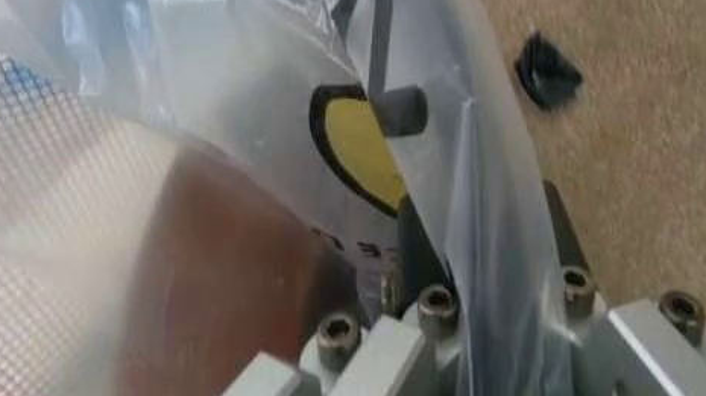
Before I go further, how long is the dark scrap near (550, 81)?
I make the dark scrap near (550, 81) about 5.0 cm.
